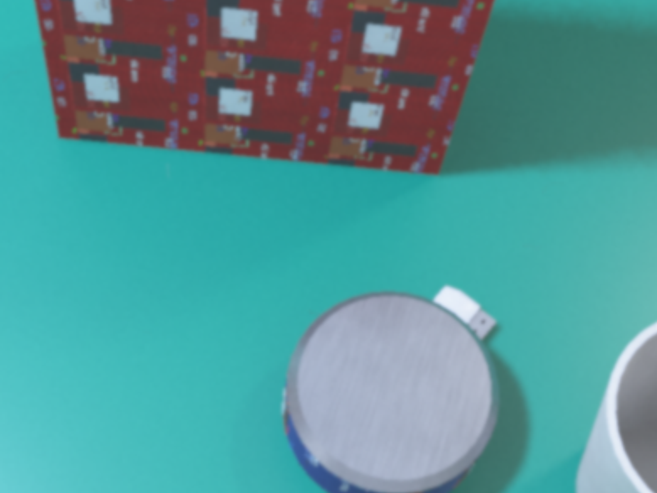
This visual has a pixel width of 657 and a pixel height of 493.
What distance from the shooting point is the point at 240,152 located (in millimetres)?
599

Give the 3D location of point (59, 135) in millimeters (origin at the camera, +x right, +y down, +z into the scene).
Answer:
(-119, -49, 595)

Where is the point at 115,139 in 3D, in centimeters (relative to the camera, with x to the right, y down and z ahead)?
(-9.4, -4.8, 59.5)

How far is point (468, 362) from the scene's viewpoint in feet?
1.733

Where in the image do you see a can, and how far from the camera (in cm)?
[389,400], 51.8 cm

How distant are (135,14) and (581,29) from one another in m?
0.245

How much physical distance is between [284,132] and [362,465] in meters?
0.156

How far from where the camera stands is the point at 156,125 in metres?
0.583

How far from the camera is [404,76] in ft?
1.760

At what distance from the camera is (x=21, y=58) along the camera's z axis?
0.615 metres

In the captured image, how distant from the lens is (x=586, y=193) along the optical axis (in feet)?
2.000

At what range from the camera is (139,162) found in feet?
1.956

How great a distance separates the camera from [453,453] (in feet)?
1.676
